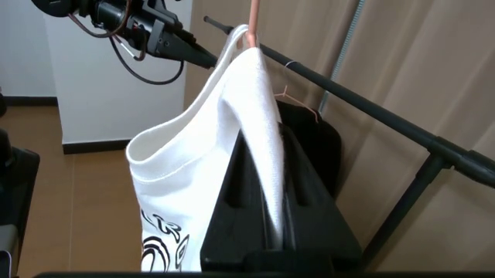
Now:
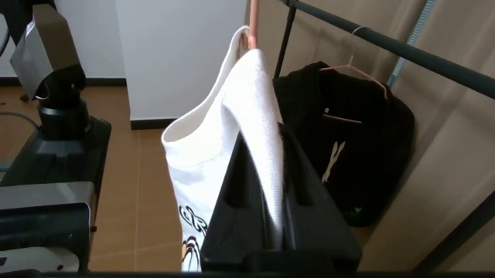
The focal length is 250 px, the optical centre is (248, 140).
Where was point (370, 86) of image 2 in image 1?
[303, 112]
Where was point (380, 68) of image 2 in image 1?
[311, 98]
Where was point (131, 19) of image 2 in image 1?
[63, 36]
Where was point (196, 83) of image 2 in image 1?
[138, 103]
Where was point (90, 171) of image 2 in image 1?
[12, 213]
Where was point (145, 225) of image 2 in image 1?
[80, 262]
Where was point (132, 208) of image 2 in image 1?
[64, 244]
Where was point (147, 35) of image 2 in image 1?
[83, 53]
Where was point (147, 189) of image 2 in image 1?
[83, 220]
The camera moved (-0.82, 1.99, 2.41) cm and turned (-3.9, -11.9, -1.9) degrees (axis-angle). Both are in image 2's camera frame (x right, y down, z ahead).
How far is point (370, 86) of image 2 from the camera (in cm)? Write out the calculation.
Same point in image 1: (303, 112)
Lens distortion: small
Without the rotation = (303, 112) rotated by (3.9, 11.9, 1.9) degrees = (363, 95)
Shift in y = 95 - 86 = 9 px, too small to triangulate
Depth ≈ 61.9 cm
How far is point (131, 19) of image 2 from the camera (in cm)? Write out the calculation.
Same point in image 1: (63, 36)
Lens distortion: small
Without the rotation = (63, 36) rotated by (3.9, 11.9, 1.9) degrees = (133, 24)
Shift in y = 24 - 19 = 5 px, too small to triangulate
Depth ≈ 152.7 cm
